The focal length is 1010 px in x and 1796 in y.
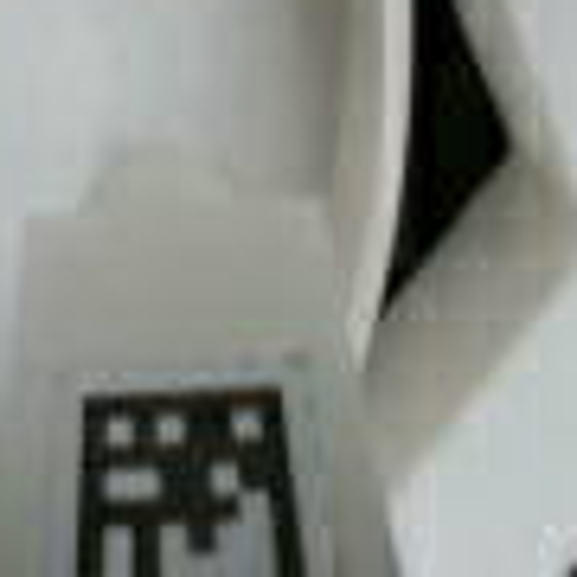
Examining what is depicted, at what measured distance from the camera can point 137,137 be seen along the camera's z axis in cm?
14.4

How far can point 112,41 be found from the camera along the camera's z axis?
0.463ft

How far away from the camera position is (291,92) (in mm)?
143

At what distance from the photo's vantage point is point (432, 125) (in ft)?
0.515

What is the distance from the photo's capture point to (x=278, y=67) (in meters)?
0.143

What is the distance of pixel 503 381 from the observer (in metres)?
0.137

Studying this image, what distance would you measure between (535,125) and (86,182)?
6.1 centimetres

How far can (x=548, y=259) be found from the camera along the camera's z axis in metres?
0.141

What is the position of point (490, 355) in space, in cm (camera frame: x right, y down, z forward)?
(2.6, 0.5, 13.9)

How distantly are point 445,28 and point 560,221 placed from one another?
0.025 meters

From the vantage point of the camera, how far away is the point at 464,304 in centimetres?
14.8

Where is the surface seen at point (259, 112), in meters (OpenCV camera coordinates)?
(-0.004, -0.014, 0.144)

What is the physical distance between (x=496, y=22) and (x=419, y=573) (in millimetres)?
42

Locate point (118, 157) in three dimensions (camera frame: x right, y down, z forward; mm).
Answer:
(-24, -11, 144)

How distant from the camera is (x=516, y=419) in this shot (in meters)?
0.139
